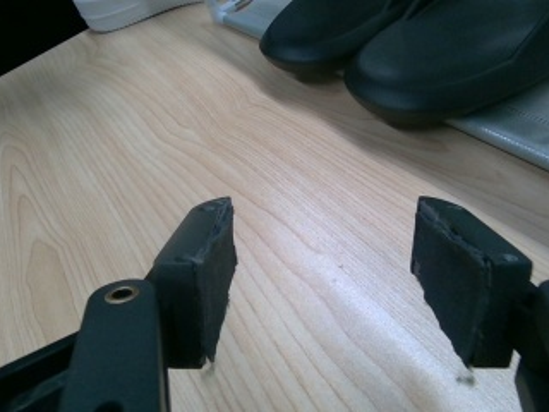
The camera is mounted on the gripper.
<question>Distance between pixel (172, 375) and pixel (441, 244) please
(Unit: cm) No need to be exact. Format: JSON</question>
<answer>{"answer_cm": 14}</answer>
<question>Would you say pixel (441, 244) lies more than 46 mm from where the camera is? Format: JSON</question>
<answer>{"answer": true}</answer>
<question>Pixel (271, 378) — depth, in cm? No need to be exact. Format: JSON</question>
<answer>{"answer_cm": 16}</answer>
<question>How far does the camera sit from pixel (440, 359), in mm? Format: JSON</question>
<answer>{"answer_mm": 144}</answer>
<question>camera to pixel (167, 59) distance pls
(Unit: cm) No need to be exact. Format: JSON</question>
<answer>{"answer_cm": 37}</answer>
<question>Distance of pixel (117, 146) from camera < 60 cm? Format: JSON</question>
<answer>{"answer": true}</answer>
